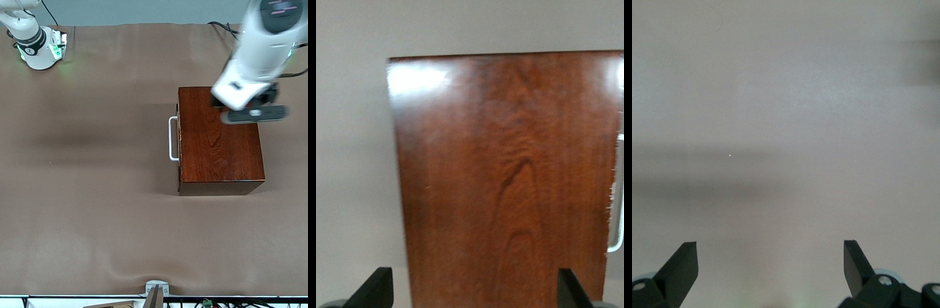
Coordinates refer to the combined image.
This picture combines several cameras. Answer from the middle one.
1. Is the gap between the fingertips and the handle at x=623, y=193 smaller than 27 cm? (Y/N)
N
